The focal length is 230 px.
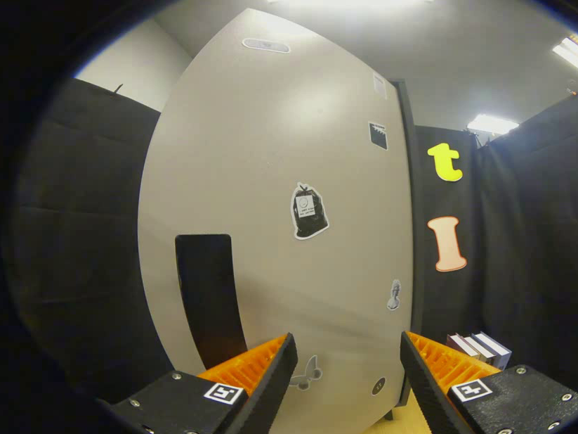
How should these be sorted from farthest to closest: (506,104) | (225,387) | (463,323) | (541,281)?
(506,104), (463,323), (541,281), (225,387)

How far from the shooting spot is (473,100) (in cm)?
161.9

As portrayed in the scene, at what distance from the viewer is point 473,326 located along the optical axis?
0.723 m

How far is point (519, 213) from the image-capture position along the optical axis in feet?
2.086

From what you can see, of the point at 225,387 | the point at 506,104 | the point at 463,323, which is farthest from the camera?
the point at 506,104

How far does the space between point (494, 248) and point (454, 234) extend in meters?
0.224

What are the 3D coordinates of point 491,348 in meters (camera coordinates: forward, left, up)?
(0.292, -0.453, -0.358)

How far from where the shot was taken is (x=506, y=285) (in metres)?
0.636

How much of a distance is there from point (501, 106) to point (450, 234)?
228.5 cm

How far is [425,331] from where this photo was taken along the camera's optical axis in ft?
2.646

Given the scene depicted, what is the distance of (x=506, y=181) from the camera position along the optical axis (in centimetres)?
73.5

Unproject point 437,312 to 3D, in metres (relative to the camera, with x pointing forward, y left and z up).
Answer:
(0.816, -0.667, -0.511)

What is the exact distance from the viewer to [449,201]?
95.9 centimetres

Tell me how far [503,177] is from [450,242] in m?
0.495

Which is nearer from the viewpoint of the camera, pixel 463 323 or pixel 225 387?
pixel 225 387

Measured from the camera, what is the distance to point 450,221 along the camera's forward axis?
3.040 feet

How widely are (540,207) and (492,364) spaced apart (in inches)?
30.37

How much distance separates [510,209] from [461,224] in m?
0.277

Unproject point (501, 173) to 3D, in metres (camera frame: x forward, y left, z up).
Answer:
(0.771, -1.024, 0.299)

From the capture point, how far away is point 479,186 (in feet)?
3.027

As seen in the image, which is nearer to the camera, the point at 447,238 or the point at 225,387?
the point at 225,387

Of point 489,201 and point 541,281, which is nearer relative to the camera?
point 541,281

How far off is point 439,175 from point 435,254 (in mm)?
499
